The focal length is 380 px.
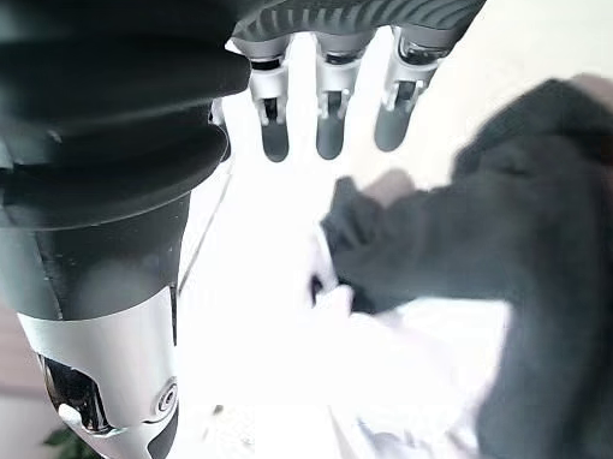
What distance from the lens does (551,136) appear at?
0.234 m

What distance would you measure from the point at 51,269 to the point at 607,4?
31.5 centimetres

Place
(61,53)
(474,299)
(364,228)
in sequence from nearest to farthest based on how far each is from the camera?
(61,53) < (474,299) < (364,228)

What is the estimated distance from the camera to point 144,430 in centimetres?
9.2

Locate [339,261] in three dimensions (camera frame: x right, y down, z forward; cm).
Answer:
(2.8, 2.8, 32.9)

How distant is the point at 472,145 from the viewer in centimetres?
27.9

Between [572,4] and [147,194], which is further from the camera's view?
[572,4]

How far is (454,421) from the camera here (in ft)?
0.663

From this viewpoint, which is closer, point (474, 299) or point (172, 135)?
point (172, 135)

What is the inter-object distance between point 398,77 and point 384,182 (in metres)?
0.201

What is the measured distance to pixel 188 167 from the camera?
0.065 metres

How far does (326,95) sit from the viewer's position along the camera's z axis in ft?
0.522

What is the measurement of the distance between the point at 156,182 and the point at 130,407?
5.2 cm

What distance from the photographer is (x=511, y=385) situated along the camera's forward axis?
0.616 feet

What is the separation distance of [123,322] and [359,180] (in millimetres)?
316

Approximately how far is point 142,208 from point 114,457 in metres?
0.081

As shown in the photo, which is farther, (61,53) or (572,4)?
(572,4)

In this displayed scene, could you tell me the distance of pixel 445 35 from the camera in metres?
0.108

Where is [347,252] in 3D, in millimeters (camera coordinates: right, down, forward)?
(35, 20, 324)

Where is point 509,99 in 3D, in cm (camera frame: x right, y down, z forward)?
(13.4, -8.6, 27.2)

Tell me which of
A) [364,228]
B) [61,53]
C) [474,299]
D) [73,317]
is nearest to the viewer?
[61,53]

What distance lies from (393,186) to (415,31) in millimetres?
228

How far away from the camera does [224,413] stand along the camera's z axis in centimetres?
44.0
